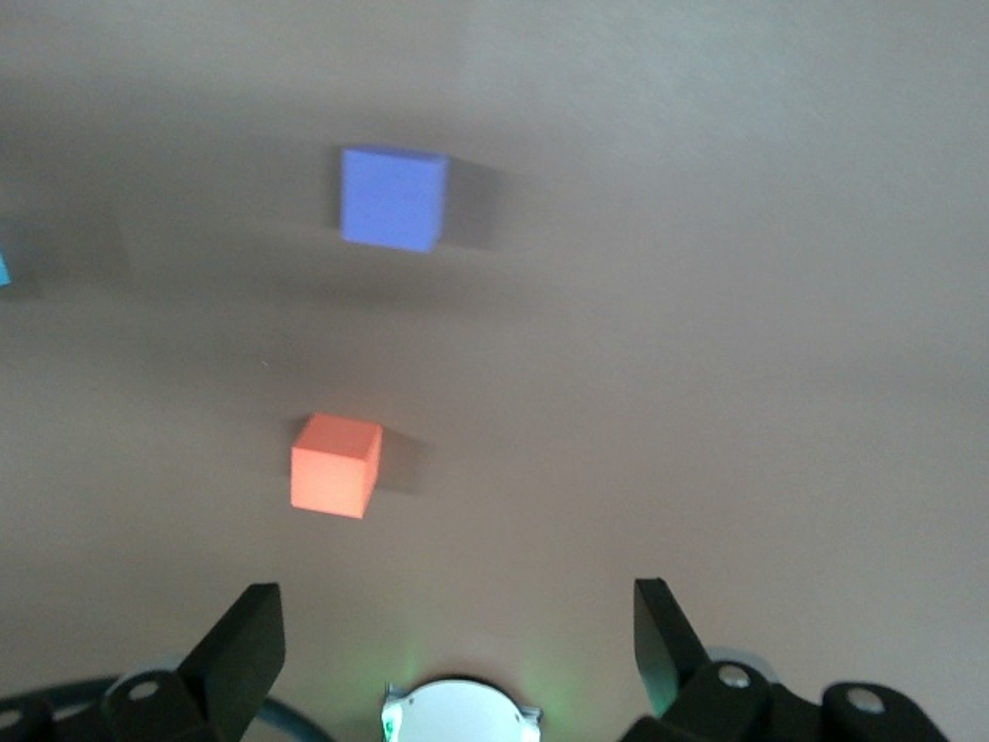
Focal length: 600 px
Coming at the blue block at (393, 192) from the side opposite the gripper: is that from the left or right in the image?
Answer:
Left
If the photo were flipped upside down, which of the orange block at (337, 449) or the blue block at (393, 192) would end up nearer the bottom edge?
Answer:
The blue block
